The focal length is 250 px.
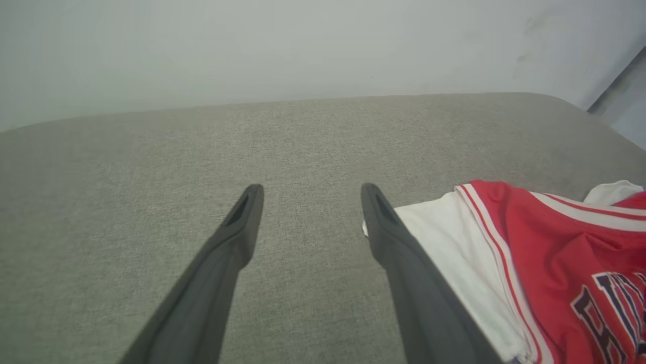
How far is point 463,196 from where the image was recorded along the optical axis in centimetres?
25.6

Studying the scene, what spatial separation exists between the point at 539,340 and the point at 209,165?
0.327 metres

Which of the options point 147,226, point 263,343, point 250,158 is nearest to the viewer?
point 263,343

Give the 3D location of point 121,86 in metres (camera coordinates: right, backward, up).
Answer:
(-0.379, -0.455, 0.167)

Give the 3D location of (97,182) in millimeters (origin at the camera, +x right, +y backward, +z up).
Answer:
(-229, -245, -8)

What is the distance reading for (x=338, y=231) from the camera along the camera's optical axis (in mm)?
224

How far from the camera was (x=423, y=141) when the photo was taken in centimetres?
33.1

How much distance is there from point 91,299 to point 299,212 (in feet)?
0.555

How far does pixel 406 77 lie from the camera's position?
1.958ft

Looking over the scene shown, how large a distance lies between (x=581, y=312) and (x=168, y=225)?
13.06 inches

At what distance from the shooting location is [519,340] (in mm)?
165

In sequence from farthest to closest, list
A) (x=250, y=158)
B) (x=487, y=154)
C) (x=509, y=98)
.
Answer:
(x=509, y=98) > (x=487, y=154) > (x=250, y=158)

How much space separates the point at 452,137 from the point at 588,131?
30.4 cm

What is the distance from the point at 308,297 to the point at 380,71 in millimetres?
528

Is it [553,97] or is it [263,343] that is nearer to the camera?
[263,343]

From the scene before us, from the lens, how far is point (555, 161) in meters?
0.330

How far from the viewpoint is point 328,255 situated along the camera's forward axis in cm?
20.8

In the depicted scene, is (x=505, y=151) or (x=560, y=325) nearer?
(x=560, y=325)

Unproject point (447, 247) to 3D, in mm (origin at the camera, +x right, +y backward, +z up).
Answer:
(110, -212, -64)

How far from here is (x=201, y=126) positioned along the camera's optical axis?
0.332 m

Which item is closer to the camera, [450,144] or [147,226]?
[147,226]

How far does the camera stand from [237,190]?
0.248m

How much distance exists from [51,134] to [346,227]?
0.400 m
